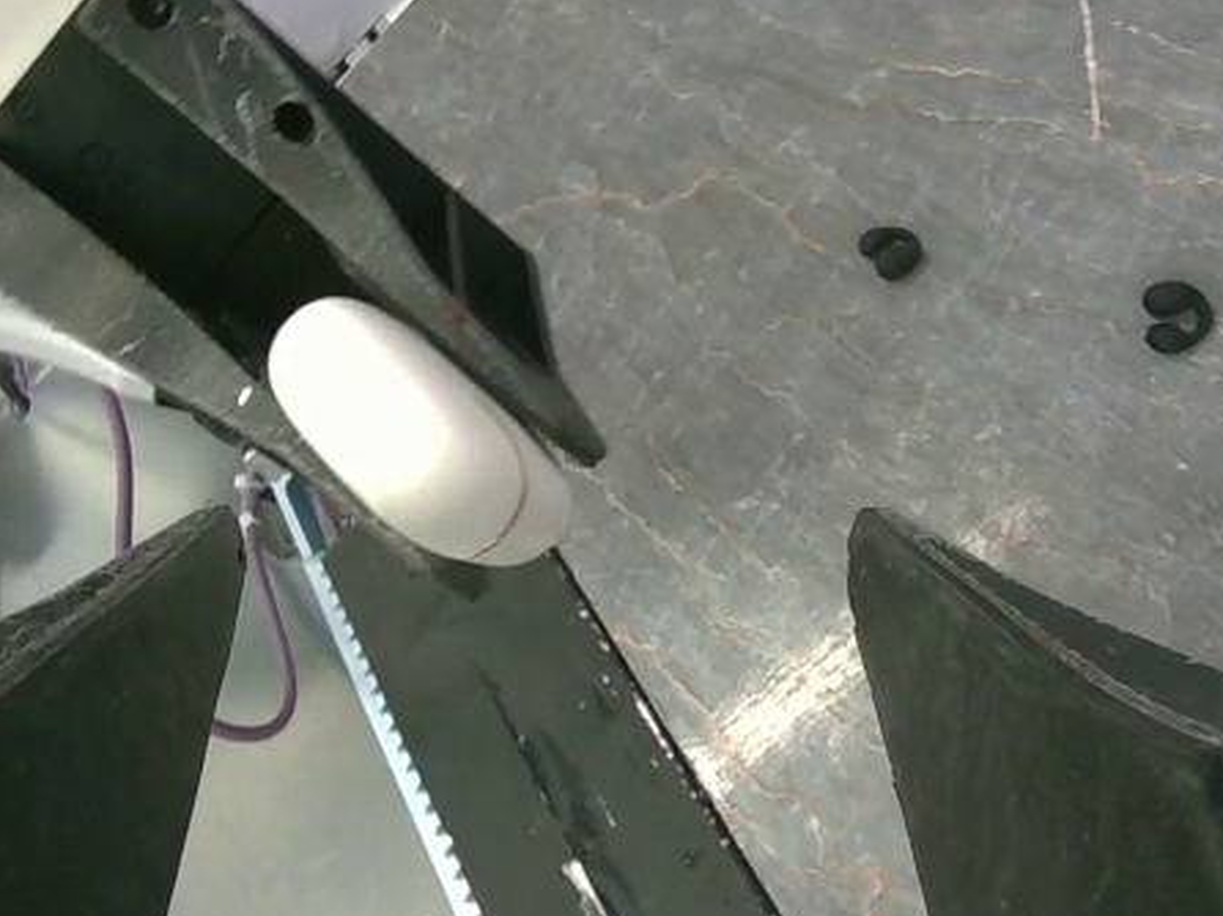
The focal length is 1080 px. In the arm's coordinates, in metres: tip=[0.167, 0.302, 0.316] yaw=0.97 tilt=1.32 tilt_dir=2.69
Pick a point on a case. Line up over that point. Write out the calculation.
Case: pixel (404, 434)
Spot straight below the gripper: (986, 725)
Offset right in the image ≈ -0.020 m
Offset up in the image ≈ 0.017 m
Image right, in the arm's axes = (cos(yaw), sin(yaw)) = (cos(0.97), sin(0.97)) = (0.565, 0.825)
Image up, in the arm's axes = (-sin(yaw), cos(yaw)) = (-0.825, 0.565)
Move = offset right × image right + offset up × image up = -0.020 × (0.565, 0.825) + 0.017 × (-0.825, 0.565) = (-0.025, -0.007) m
Target = tip + move = (0.167, 0.302) + (-0.025, -0.007) = (0.142, 0.295) m
Length of the move = √((-0.025)² + (-0.007)²) = 0.026 m
Lined up already (within 0.02 m)? 0.026 ≥ 0.02, so no
